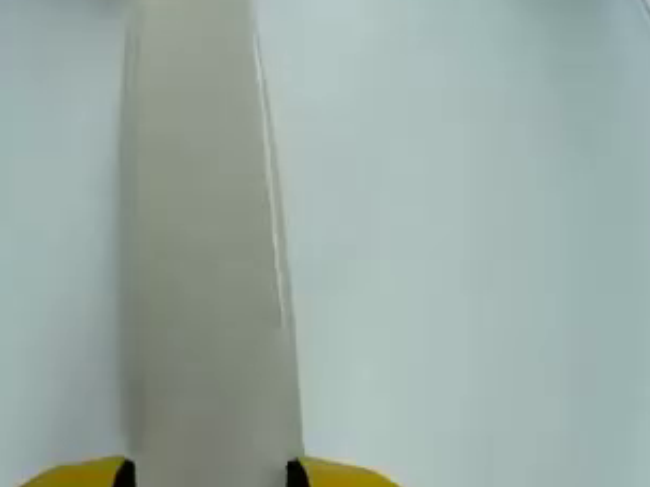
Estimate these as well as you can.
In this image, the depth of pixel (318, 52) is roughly 21.5 centimeters.
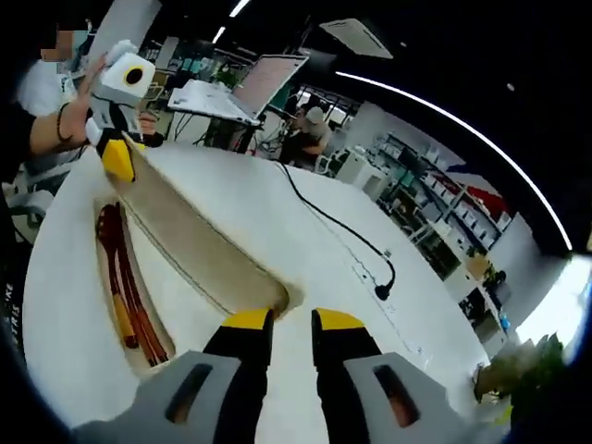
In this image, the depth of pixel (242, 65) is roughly 353.6 centimeters.
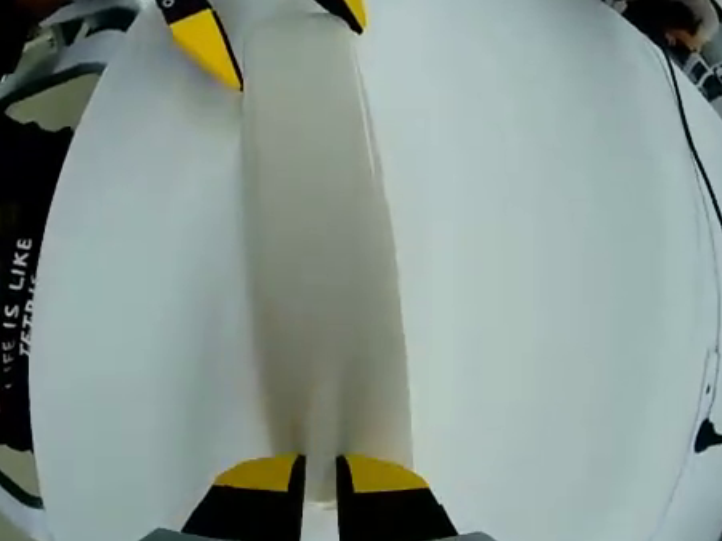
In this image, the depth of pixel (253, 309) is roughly 14.7 centimeters.
